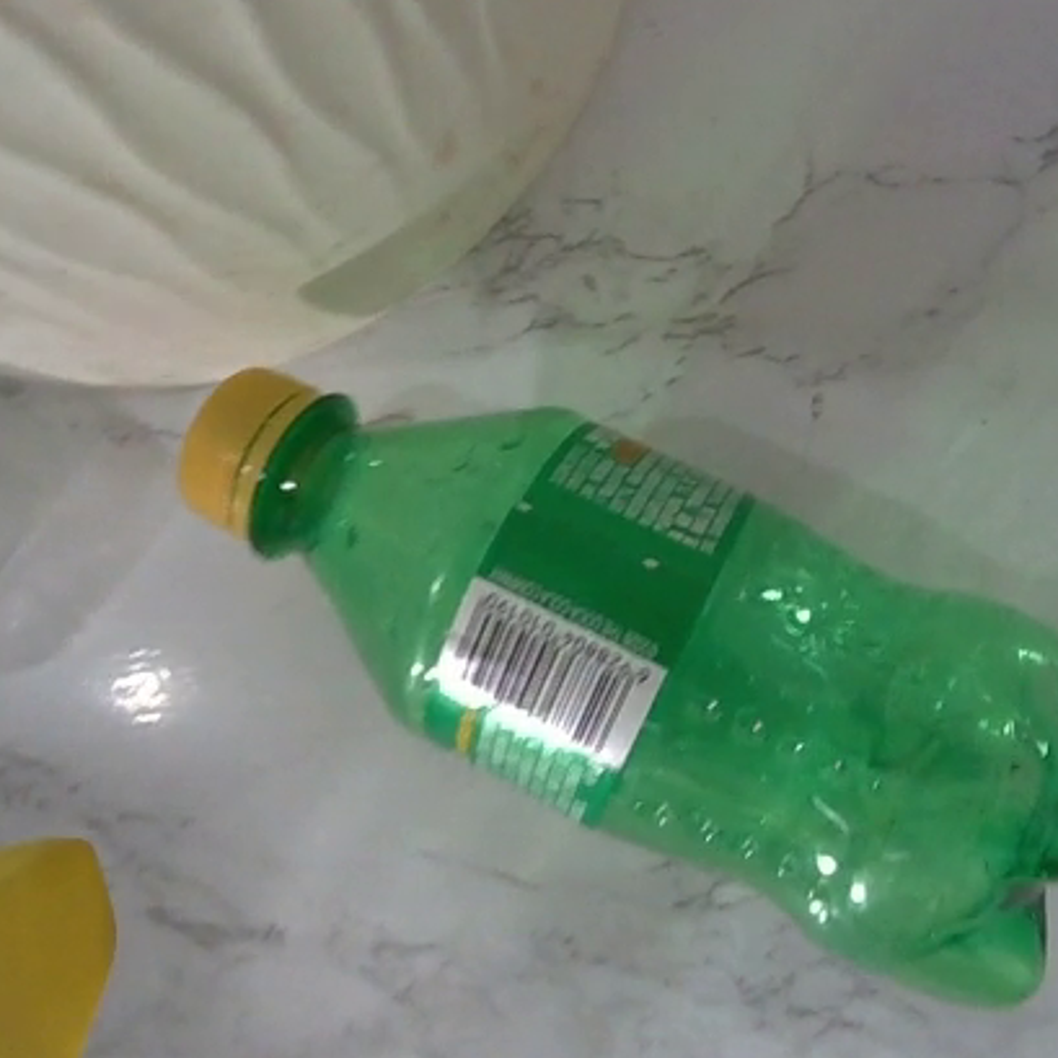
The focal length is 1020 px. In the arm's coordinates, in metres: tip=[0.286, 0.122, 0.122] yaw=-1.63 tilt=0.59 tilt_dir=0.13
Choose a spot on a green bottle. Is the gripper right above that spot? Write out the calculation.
Green bottle: at (637, 642)
Spot straight below the gripper: (661, 811)
Gap right in the picture ≈ -0.002 m
Gap up in the picture ≈ 0.024 m
Picture right, in the arm's axes = (cos(yaw), sin(yaw)) = (cos(-1.63), sin(-1.63)) = (-0.059, -0.998)
Picture up, in the arm's axes = (-sin(yaw), cos(yaw)) = (0.998, -0.059)
Move = gap right × picture right + gap up × picture up = -0.002 × (-0.059, -0.998) + 0.024 × (0.998, -0.059) = (0.024, 0.001) m
Target = tip + move = (0.286, 0.122) + (0.024, 0.001) = (0.310, 0.123) m
Distance to move = √(0.024² + 0.001²) = 0.024 m
Lined up (within 0.02 m)? 0.024 ≥ 0.02, so no
